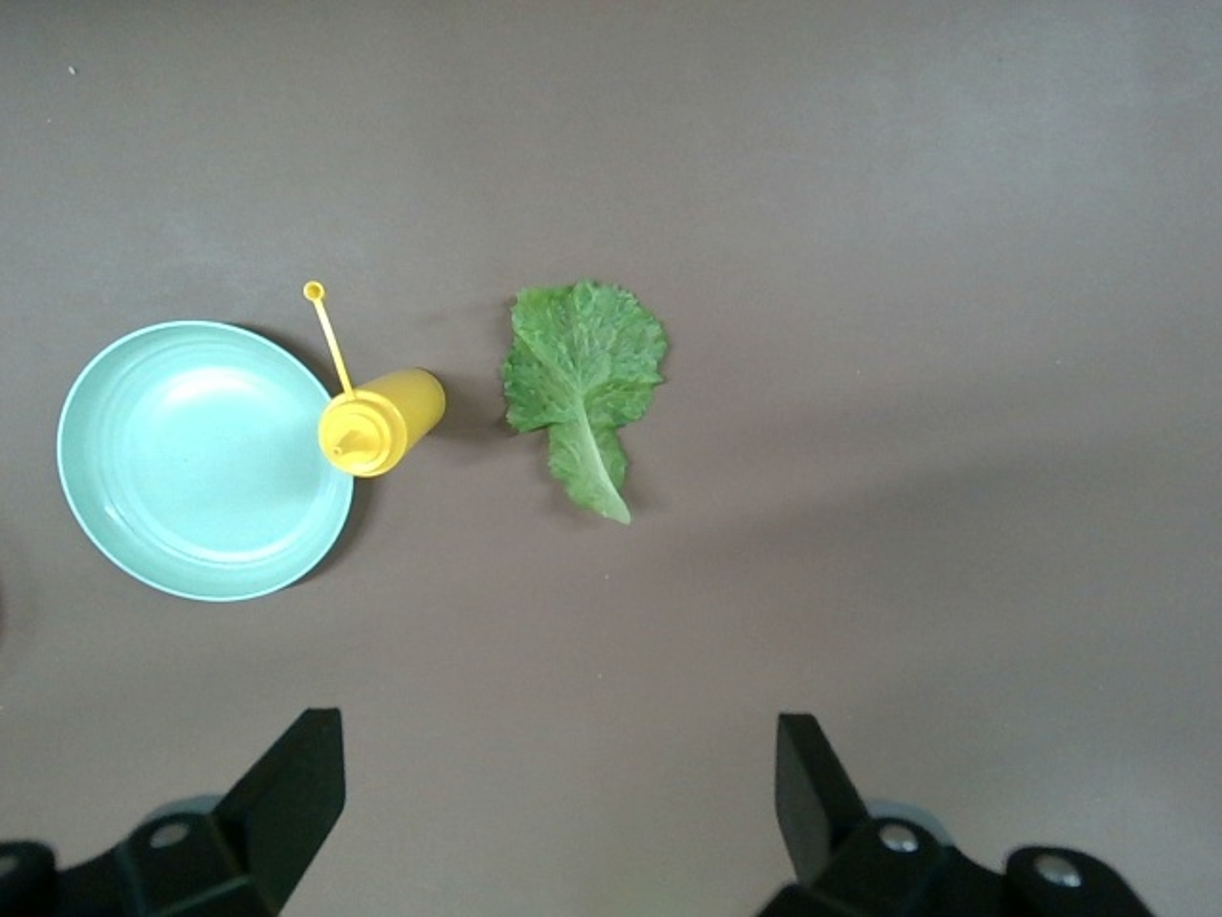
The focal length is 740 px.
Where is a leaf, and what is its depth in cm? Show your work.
Position in the image: (579, 373)
Opposite edges: (556, 479), (601, 285)
Size in pixels = √((601 - 556)² + (479 - 285)²) = 199 px
Actual size ≈ 14.0 cm
Depth = focal length · actual size / size in pixels = 740 · 14.0 / 199 = 52.1 cm
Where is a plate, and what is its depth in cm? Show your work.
Position in the image: (197, 476)
Opposite edges: (163, 323), (240, 599)
Size in pixels = √((240 - 163)² + (599 - 323)²) = 287 px
Actual size ≈ 19.8 cm
Depth = focal length · actual size / size in pixels = 740 · 19.8 / 287 = 51.1 cm
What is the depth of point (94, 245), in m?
0.499
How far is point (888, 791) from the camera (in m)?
0.622
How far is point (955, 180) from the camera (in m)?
0.526
